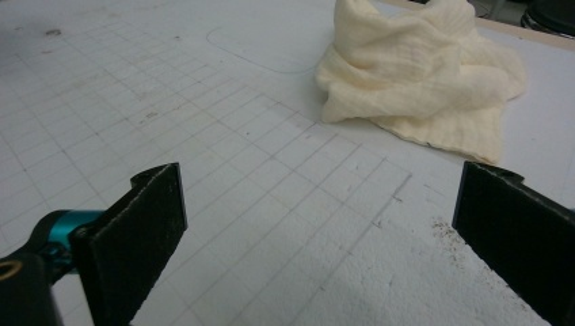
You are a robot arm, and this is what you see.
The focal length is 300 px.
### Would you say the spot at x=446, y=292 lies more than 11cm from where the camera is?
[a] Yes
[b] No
[a]

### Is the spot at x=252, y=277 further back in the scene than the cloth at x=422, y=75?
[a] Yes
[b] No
[b]

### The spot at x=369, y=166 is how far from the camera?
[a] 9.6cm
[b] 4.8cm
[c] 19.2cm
[c]

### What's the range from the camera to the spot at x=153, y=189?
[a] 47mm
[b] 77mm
[b]

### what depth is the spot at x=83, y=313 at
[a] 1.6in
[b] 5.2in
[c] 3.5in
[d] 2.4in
[b]

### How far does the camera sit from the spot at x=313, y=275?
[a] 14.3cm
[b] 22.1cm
[a]

